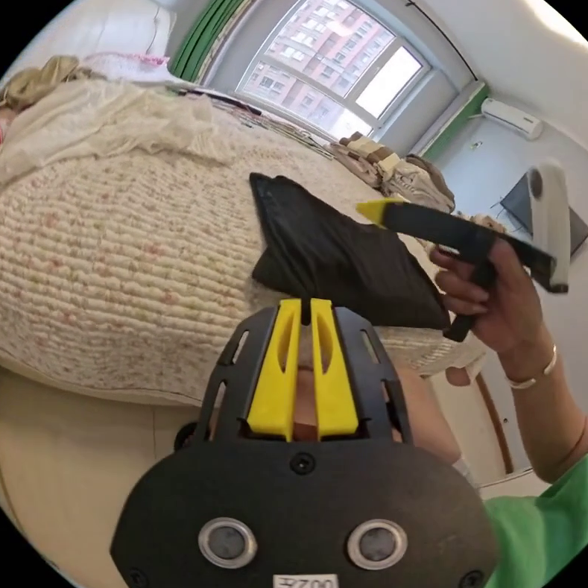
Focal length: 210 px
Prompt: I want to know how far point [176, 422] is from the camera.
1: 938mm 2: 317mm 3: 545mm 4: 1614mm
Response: 3

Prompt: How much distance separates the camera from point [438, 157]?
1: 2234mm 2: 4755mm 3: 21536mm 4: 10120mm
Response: 1

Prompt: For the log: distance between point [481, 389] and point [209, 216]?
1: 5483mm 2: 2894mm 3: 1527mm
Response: 2

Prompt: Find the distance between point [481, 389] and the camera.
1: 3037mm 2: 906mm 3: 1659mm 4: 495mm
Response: 3

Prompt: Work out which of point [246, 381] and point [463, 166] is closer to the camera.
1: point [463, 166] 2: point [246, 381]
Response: 2

